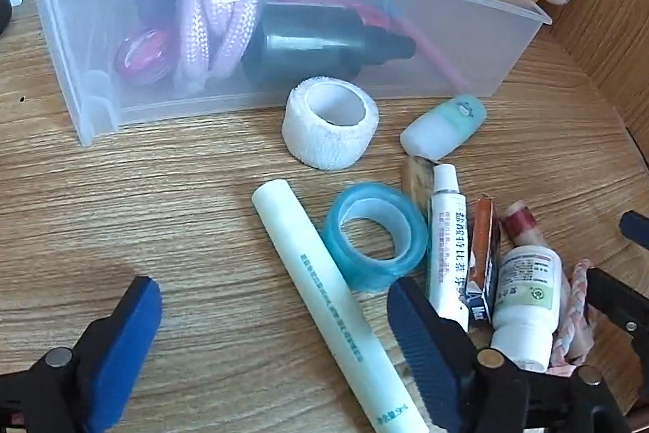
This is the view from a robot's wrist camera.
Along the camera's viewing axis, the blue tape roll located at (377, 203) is 140 mm out.
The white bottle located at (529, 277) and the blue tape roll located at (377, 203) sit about 70 mm from each other.
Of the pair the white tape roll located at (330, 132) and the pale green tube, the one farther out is the white tape roll.
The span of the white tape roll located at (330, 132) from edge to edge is 37 mm.
